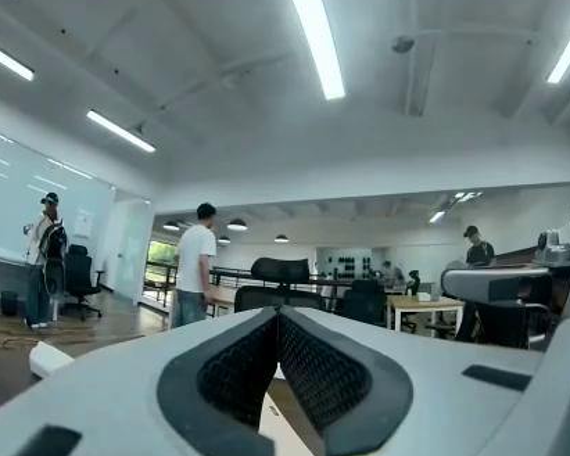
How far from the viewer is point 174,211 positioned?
4128mm

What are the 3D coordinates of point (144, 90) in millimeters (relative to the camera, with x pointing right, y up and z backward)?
(-2401, 2322, -2686)

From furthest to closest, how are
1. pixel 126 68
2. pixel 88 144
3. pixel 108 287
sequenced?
pixel 108 287 → pixel 88 144 → pixel 126 68

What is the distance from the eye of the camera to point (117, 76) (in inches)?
89.78

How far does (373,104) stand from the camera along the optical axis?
2.867 metres

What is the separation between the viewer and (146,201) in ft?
14.195

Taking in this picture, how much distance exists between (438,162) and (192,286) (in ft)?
11.164

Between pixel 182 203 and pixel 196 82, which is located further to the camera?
pixel 182 203

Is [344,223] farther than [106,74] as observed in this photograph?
Yes

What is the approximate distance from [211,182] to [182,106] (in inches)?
60.77

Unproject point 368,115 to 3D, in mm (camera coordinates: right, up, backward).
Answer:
(1358, 1763, -2958)

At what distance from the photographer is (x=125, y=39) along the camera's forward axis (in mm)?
1717

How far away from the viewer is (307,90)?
281.8 cm

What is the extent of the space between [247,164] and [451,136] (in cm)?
333.3

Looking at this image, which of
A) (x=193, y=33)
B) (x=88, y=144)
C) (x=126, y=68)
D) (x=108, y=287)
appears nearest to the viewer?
(x=193, y=33)

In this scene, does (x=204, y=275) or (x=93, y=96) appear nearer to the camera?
(x=204, y=275)

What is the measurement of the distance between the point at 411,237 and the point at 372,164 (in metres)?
3.193

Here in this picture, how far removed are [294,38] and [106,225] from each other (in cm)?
453.7

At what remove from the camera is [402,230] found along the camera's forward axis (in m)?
5.116

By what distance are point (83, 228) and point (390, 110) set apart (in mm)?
5672

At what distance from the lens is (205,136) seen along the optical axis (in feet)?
13.193

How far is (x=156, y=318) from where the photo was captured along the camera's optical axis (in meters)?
3.468

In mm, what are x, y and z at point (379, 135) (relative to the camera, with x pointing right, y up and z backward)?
(1443, 1370, -2843)
